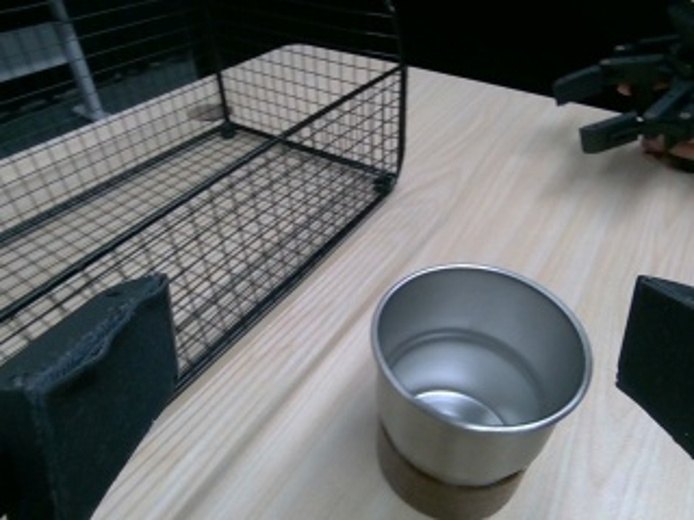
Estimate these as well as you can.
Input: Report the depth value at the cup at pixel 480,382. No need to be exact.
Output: 234 millimetres
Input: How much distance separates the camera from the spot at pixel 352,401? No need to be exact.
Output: 248 millimetres
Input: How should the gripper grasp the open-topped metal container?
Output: It should close its fingers gently on opposite outer sides of the container and keep it upright while lifting.
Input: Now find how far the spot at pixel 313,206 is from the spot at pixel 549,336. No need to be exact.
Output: 230 millimetres
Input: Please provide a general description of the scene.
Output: A metal cup with a brown band around its lower part stands on a light wood-grain surface, between the dark gripper fingers at the left and right edges of the view. A wire mesh basket stands on the left side of the surface. Another dark, fingered mechanical device is partly visible in the upper right corner.
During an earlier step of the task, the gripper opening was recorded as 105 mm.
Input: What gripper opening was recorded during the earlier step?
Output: The recorded gripper opening was 105 mm.
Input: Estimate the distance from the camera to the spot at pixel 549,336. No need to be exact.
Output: 191 millimetres
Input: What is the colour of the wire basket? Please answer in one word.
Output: Black
